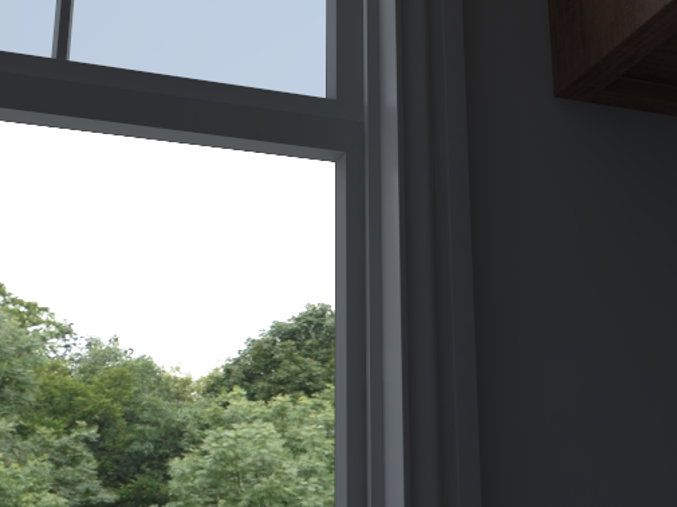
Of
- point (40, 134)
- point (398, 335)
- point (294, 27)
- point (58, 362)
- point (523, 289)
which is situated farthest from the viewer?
point (40, 134)

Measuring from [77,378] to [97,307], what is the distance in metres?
0.85

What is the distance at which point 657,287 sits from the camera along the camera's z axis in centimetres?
118

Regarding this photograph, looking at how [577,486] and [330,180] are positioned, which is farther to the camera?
[330,180]

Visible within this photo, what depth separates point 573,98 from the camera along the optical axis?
121cm

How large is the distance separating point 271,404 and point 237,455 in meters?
0.68

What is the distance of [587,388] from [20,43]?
208 cm

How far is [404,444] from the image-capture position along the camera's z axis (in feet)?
3.35

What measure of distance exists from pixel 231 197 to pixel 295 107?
44.5ft

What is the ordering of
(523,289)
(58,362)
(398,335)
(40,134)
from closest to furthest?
(398,335), (523,289), (58,362), (40,134)

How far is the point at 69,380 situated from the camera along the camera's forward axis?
13.6m

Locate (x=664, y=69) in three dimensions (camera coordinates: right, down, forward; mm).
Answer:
(332, -188, 1183)

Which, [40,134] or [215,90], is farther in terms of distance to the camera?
[40,134]

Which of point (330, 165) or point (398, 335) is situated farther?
point (330, 165)

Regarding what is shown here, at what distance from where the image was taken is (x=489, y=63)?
119 centimetres

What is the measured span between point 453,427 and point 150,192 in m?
13.7

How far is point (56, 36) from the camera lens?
1133mm

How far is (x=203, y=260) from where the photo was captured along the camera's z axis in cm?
1434

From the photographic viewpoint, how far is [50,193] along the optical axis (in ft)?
46.9

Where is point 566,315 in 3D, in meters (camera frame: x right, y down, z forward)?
(0.22, 0.06, 1.14)

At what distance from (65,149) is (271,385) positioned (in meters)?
3.76

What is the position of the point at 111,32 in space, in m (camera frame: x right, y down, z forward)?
(-0.54, -0.53, 2.92)

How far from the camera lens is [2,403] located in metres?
13.3
